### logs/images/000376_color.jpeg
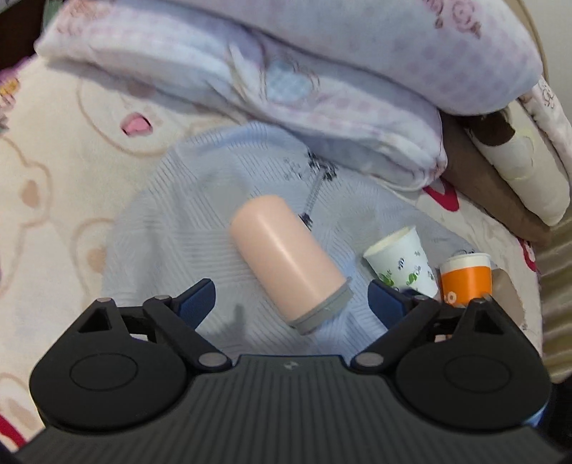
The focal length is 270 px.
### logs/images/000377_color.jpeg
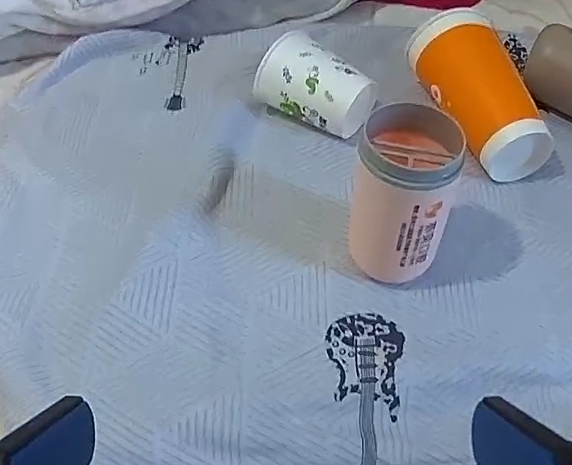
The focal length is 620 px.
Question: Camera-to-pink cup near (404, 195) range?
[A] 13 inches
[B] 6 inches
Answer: A

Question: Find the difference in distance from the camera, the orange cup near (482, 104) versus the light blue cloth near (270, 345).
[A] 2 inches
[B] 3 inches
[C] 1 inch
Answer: B

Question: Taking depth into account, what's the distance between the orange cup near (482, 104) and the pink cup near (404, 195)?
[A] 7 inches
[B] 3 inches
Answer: A

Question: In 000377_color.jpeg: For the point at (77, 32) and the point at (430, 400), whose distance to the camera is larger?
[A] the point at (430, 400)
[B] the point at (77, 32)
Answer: B

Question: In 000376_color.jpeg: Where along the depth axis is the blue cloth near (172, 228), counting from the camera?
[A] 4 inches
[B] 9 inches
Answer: B

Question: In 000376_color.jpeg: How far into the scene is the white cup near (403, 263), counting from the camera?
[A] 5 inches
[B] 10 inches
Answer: B

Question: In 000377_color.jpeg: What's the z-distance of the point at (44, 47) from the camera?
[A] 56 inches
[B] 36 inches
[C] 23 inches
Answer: C

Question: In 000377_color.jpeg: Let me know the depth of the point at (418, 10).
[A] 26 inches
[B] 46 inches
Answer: A

